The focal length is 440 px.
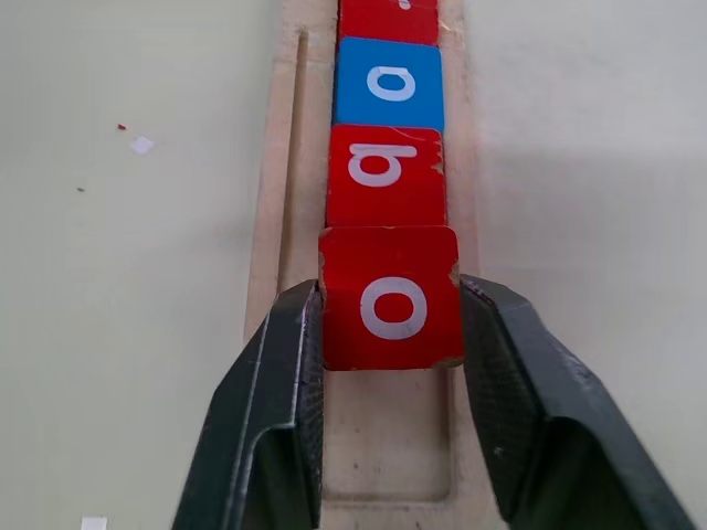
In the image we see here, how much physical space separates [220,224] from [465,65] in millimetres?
92

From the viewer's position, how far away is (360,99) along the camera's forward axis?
0.128 meters

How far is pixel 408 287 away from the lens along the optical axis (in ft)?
0.318

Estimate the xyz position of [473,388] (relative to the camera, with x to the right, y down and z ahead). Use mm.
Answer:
(25, 24, 85)

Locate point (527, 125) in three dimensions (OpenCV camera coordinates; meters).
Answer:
(0.056, -0.043, 0.134)

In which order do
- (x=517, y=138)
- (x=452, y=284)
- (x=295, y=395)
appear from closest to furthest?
(x=295, y=395) → (x=452, y=284) → (x=517, y=138)

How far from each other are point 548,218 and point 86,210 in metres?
0.129

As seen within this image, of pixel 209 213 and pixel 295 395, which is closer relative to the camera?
pixel 295 395

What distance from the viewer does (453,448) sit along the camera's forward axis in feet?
0.338

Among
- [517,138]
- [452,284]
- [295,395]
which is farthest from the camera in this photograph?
[517,138]

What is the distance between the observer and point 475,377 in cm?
8.5

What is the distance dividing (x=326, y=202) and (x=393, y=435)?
6.2 centimetres

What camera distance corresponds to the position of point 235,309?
112 mm

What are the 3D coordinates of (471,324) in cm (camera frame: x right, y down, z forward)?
(2.5, 1.2, 8.8)

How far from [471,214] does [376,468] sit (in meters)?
0.071

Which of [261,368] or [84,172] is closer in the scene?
[261,368]

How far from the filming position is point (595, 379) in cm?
6.2

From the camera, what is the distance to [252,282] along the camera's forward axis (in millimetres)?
113

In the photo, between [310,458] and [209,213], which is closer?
[310,458]

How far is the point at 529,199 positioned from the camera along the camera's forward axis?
0.126 metres

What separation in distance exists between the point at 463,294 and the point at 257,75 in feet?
0.308

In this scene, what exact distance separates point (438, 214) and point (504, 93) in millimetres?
52

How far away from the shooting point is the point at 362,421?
10.4cm
